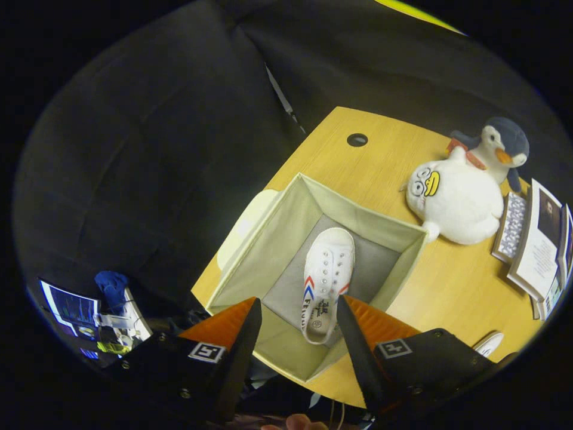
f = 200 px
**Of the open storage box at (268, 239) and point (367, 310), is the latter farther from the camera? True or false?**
false

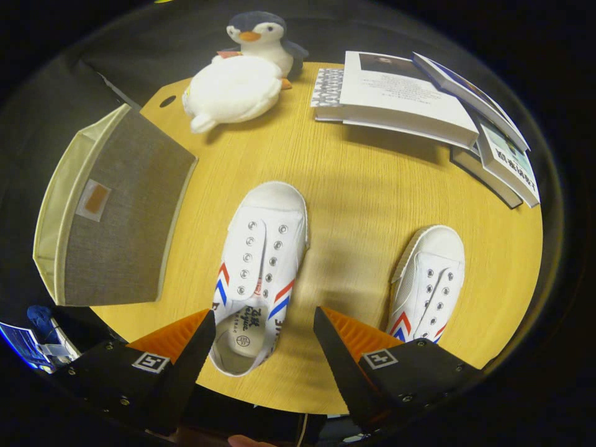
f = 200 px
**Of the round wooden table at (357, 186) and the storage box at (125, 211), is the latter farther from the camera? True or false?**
false

